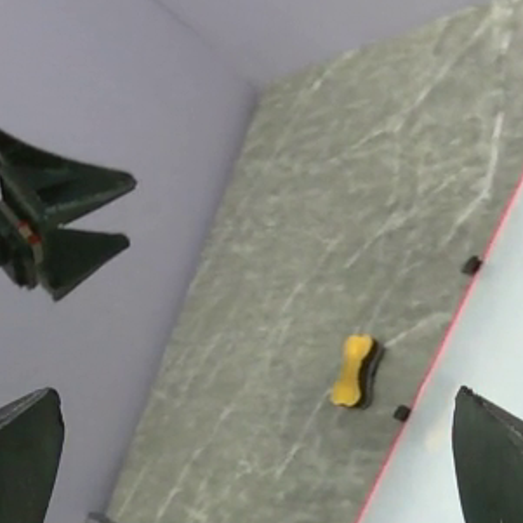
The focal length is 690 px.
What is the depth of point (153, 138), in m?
0.993
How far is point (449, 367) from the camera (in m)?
0.543
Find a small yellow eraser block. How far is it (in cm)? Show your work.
Position in the image: (362, 351)
Endpoints: (348, 408), (365, 335)
Size in pixels = √((365 - 348)² + (408 - 335)²) = 75 px
Physical size ≈ 7.4 cm
Depth = focal length · physical size / size in pixels = 690 · 7.4 / 75 = 68.1 cm
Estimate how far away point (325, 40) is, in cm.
94.8
